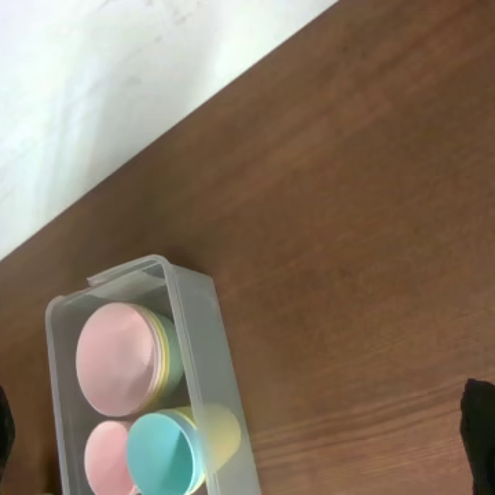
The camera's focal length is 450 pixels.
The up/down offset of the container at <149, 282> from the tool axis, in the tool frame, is 17.2 cm down.
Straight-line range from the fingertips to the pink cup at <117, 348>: 42.8 cm.
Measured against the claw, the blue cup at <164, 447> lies left.
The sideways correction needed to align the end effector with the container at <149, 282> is 8.8 cm to the left.
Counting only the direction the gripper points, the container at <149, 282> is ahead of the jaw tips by 36.2 cm.
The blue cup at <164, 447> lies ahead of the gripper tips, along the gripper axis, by 21.4 cm.
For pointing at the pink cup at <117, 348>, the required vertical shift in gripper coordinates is down.
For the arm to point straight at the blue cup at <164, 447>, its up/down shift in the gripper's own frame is 25.7 cm down.
